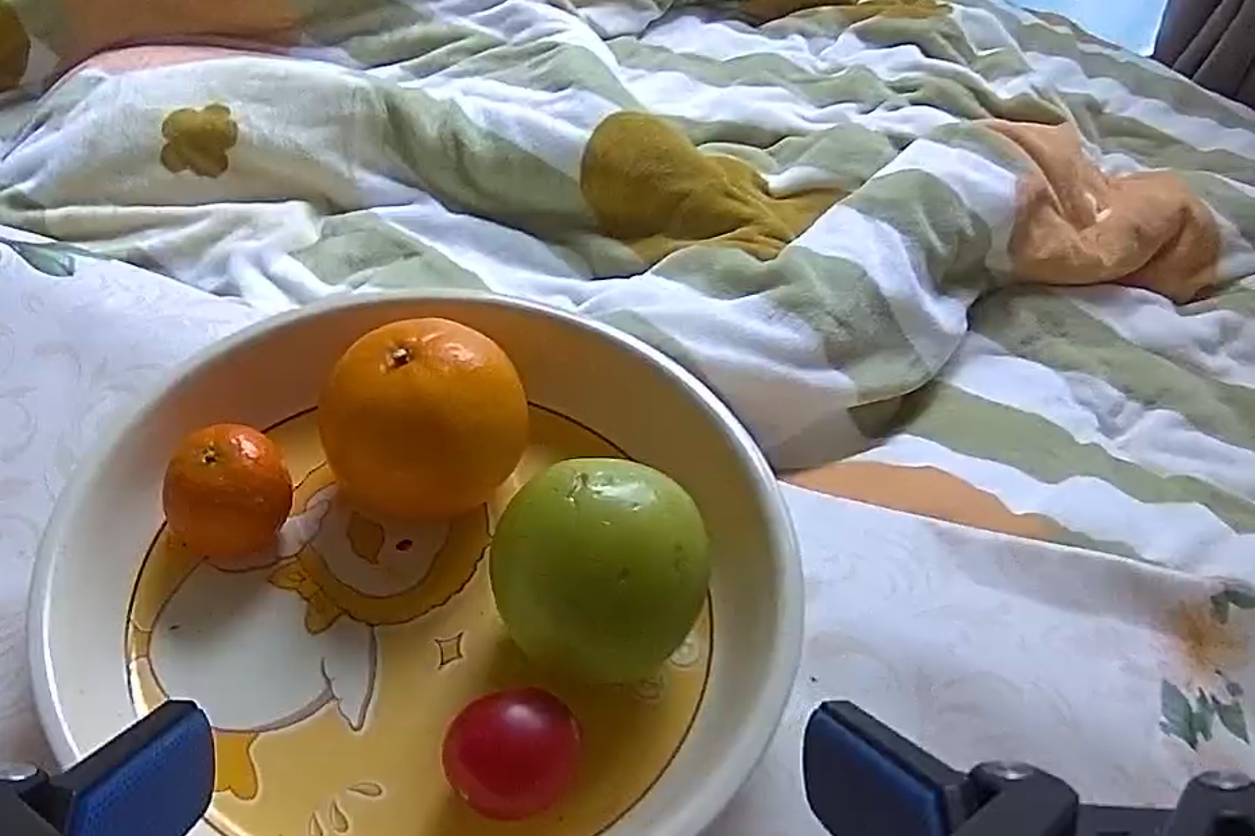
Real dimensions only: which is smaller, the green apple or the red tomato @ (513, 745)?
The red tomato
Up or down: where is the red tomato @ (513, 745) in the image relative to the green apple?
Down
